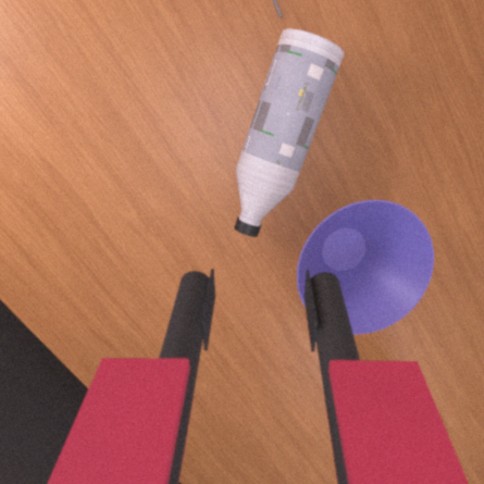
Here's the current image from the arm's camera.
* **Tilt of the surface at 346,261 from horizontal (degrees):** 0°
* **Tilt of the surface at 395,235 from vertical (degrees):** 35°
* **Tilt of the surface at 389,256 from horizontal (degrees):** 55°
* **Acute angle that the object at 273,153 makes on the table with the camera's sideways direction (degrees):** 71°
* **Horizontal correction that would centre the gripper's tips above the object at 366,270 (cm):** 21 cm
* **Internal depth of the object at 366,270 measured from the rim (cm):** 7 cm
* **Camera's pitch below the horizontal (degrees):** 71°
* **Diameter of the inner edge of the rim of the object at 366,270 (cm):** 16 cm
